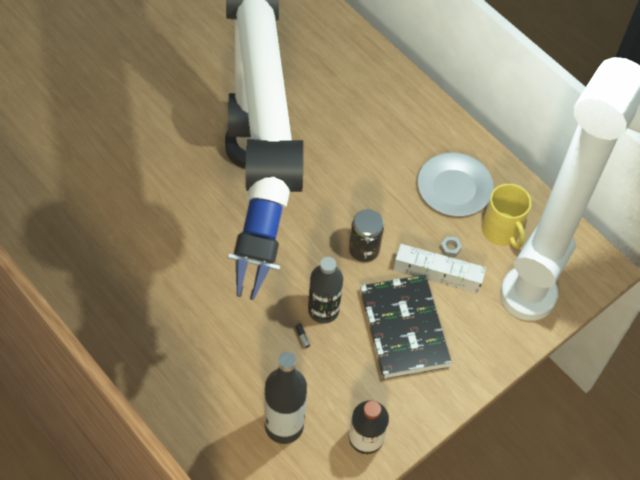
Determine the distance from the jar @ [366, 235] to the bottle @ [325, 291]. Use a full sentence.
The 3D distance between the jar @ [366, 235] and the bottle @ [325, 291] comes to 17 cm.

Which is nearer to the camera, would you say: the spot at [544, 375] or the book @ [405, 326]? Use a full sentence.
Out of the spot at [544, 375] and the book @ [405, 326], closest to the camera is the book @ [405, 326].

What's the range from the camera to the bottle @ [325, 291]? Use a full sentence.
The distance between the lens and the bottle @ [325, 291] is 220 cm.

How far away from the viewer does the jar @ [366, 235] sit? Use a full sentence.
Seen from the camera, the jar @ [366, 235] lies at a depth of 230 cm.

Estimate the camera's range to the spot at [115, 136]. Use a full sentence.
From the viewpoint of this photo, the spot at [115, 136] is 253 cm away.

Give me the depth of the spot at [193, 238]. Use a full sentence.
The spot at [193, 238] is at a depth of 241 cm.

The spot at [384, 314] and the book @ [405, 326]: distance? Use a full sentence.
The distance separating the spot at [384, 314] and the book @ [405, 326] is roughly 5 cm.

